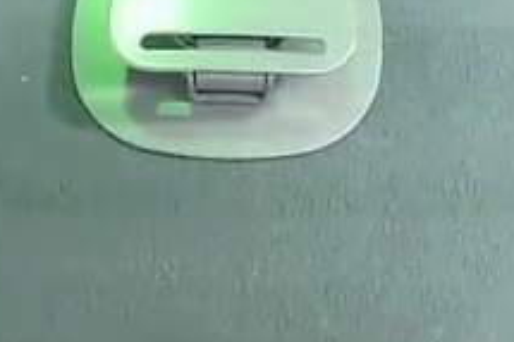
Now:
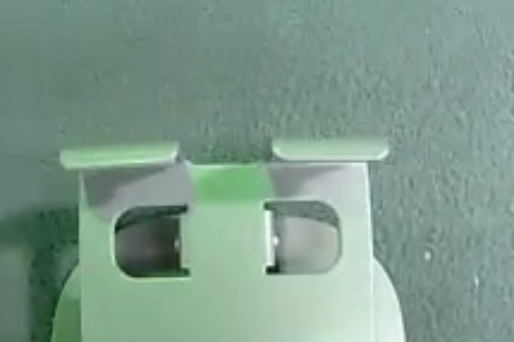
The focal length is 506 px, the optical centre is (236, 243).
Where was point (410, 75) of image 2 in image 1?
out of view
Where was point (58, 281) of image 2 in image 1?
out of view
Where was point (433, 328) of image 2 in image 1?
out of view
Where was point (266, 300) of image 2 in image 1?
out of view
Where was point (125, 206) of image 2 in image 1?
out of view
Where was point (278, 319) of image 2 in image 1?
out of view
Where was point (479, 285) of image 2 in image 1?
out of view
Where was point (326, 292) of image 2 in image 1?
out of view
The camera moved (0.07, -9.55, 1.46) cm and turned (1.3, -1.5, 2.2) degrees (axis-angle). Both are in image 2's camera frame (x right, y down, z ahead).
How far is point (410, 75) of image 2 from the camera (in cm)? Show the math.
Match in image 1: out of view, so can't triangulate
Depth ~ 12.0 cm
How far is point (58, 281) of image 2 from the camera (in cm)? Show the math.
Match in image 1: out of view, so can't triangulate
Depth ~ 11.4 cm
